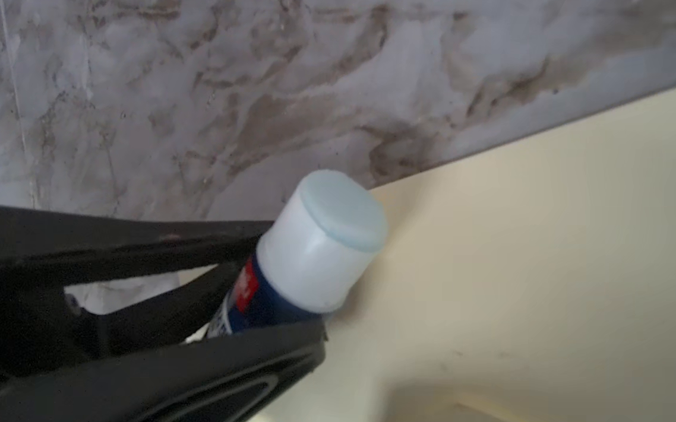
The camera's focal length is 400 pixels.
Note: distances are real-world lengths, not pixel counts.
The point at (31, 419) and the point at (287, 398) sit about 7 centimeters from each other.
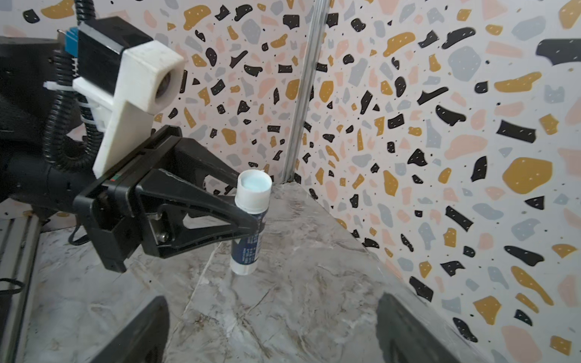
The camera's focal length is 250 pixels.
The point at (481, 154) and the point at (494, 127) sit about 5 centimeters from each other.
